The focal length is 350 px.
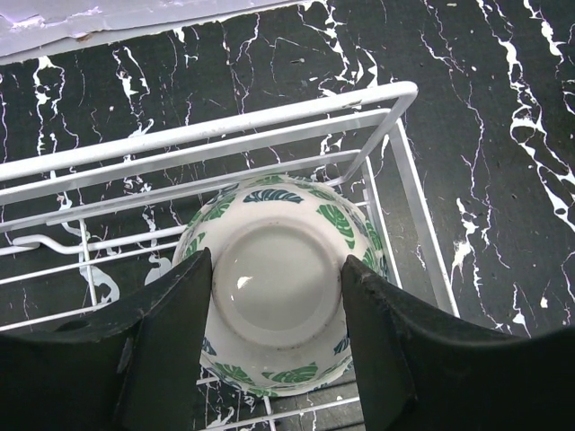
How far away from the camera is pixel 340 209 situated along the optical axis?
6.42 inches

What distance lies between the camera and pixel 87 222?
0.817 feet

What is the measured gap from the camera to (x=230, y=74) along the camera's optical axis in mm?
262

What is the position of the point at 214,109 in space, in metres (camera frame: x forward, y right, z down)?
(0.259, -0.049, -0.079)

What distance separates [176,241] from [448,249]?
191 millimetres

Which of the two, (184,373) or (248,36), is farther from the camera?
(248,36)

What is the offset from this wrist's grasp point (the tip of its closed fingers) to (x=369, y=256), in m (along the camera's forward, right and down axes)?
(0.013, 0.042, -0.001)

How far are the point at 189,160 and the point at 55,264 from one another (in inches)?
6.40

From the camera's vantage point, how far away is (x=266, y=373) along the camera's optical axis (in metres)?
0.153

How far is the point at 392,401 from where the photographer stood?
0.080 m

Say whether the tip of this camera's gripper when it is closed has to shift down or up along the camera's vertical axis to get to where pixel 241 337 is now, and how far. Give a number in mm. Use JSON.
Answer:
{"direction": "down", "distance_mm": 30}

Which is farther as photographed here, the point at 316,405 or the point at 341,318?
the point at 316,405

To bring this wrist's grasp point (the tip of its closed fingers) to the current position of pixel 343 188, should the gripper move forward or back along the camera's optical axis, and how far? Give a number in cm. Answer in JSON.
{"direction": "forward", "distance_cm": 10.2}

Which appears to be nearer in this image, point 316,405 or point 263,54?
point 316,405

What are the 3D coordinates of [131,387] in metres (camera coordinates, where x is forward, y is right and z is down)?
(0.069, -0.030, 0.034)

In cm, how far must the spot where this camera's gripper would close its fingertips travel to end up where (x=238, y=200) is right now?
3.3

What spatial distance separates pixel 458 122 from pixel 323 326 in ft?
0.642

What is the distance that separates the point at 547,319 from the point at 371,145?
18.5cm

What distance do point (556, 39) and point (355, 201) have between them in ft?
0.655

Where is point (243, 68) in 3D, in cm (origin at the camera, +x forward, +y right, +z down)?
(26.3, -2.9, -11.2)

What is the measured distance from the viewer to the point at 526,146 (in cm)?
25.4

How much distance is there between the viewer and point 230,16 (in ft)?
0.882

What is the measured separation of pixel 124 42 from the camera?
10.47 inches

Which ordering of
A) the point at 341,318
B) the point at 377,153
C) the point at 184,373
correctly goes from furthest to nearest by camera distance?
the point at 377,153 → the point at 341,318 → the point at 184,373

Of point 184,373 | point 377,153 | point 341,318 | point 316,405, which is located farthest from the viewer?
point 377,153

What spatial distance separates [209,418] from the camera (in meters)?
0.232

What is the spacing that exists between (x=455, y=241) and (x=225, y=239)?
0.174m
